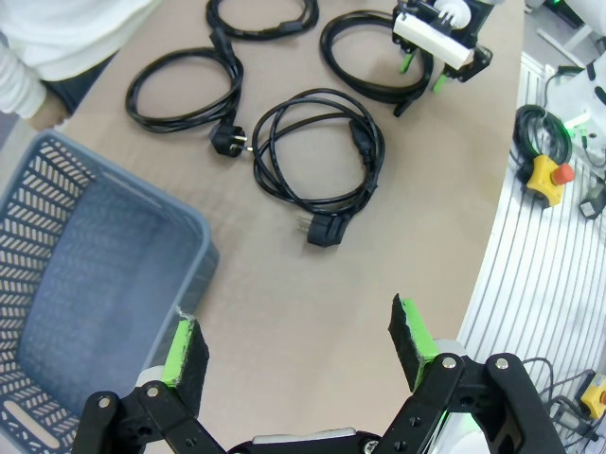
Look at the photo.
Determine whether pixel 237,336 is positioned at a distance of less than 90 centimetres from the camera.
Yep.
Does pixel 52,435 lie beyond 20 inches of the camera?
Nope.
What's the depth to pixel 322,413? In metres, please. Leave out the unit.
0.359
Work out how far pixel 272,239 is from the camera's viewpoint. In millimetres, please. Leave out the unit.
390
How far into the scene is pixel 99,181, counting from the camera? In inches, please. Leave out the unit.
14.5
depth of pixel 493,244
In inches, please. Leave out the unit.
22.3
